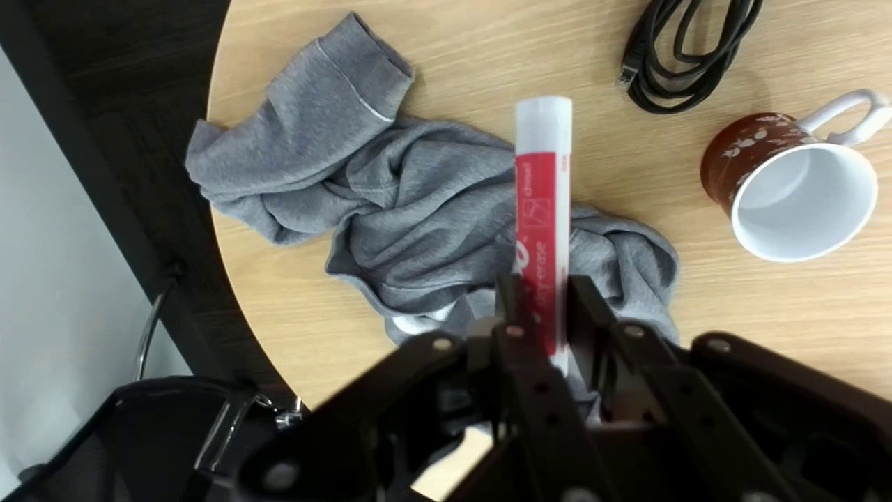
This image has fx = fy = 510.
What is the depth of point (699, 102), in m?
0.401
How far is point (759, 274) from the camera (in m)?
0.492
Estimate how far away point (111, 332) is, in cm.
130.8
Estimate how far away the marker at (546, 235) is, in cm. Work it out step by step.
True span ≈ 1.7 cm
Edge pixels: (515, 235), (569, 236)
Span in pixels = √((569 - 515)² + (236 - 235)²) = 54 px
Distance from the camera = focal length · true span / span in pixels = 510 · 1.7 / 54 = 16.1 cm
